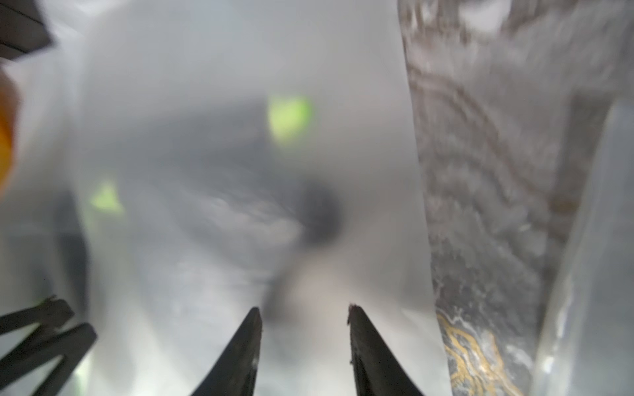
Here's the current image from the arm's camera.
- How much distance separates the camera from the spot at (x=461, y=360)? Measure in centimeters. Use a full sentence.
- Looking through the camera, the spot at (x=461, y=360) is about 11.2 centimeters away.
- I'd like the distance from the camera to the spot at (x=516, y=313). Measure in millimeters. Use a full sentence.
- Looking through the camera, the spot at (x=516, y=313) is about 104 millimeters away.
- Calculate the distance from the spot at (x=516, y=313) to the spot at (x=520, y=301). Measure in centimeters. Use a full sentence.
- The segment joining the spot at (x=516, y=313) and the spot at (x=520, y=301) has a length of 0.6 centimeters.
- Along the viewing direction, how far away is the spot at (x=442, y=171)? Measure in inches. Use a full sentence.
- Relative to the camera, the spot at (x=442, y=171) sits at a depth of 4.6 inches.
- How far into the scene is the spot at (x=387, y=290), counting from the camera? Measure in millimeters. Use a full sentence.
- Along the camera's viewing axis, the spot at (x=387, y=290) is 125 millimeters out.
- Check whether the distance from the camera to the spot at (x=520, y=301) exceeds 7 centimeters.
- Yes
